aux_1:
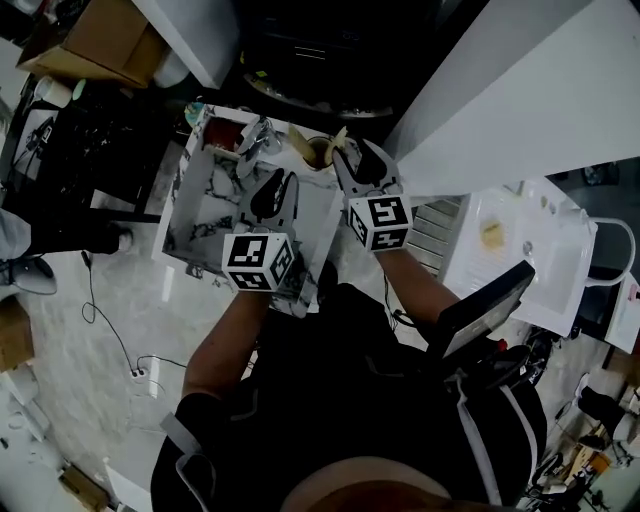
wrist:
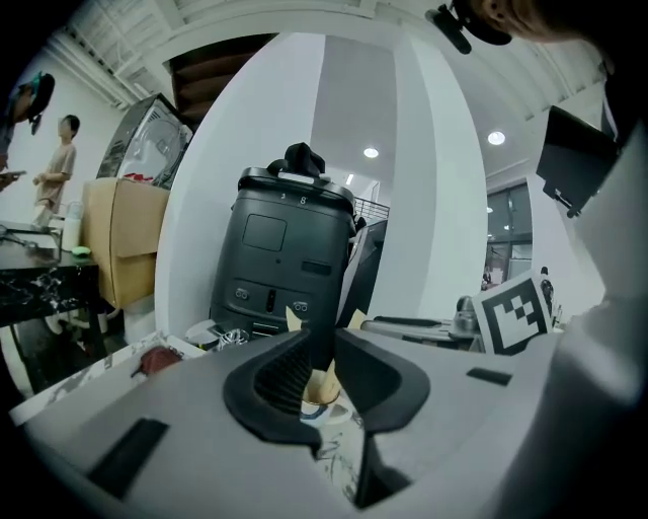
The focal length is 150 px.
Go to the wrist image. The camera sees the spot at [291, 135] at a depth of 56 inches.
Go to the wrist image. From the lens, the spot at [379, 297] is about 18 inches away.
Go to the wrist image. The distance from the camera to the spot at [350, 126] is 149 inches.
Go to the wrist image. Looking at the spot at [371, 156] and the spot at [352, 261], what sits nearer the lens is the spot at [352, 261].
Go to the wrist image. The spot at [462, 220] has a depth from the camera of 11 inches.
